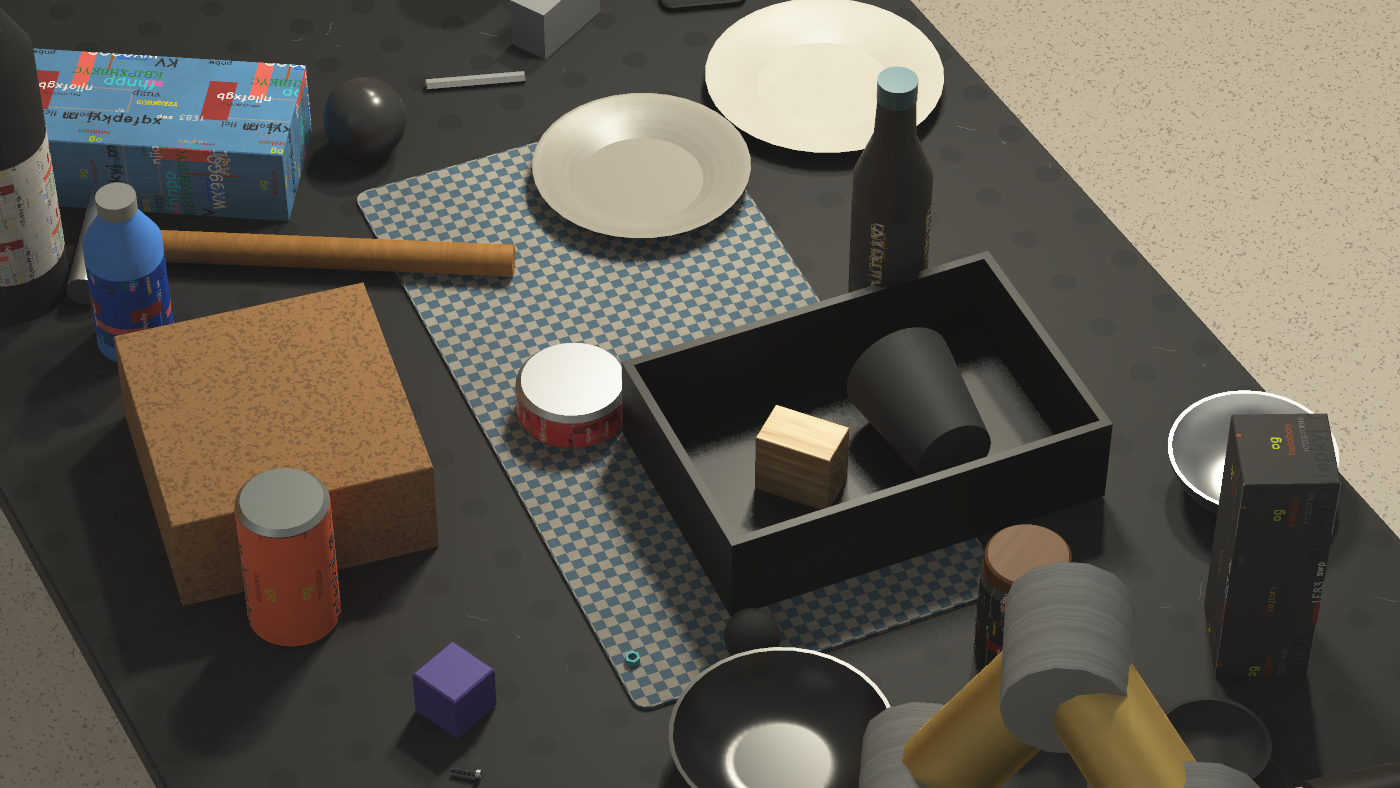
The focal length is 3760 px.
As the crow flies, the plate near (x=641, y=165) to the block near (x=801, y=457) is 0.39 metres.
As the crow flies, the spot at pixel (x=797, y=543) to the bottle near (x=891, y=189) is 0.30 metres.
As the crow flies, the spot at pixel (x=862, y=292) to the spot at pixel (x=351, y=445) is 0.41 metres.
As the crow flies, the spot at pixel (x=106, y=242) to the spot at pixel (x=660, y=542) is 0.47 metres.
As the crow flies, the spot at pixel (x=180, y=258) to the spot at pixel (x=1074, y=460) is 0.72 metres.
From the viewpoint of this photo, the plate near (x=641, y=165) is 3.02 metres away.
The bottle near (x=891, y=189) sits 2.79 metres from the camera.
